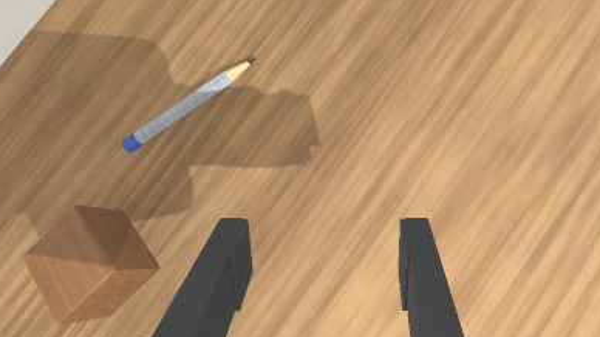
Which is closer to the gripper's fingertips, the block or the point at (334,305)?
point at (334,305)
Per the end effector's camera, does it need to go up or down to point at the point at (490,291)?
down
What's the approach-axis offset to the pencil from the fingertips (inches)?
5.7
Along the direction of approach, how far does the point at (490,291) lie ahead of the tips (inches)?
2.2
